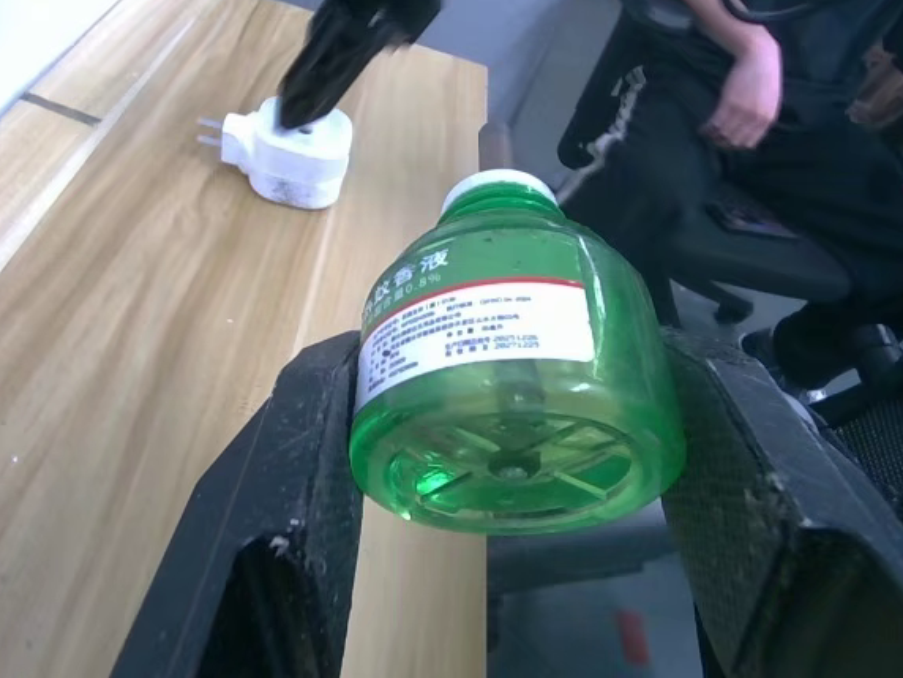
(1) Tell me the actual length of the small bright green liquid bottle. (in inches) Just the number.
Solution: 2.2
(2) nearer the camera? the small bright green liquid bottle or the seated person
Solution: small bright green liquid bottle
(3) Find the true width of the small bright green liquid bottle. (in inches) Just the number.
Solution: 1.5
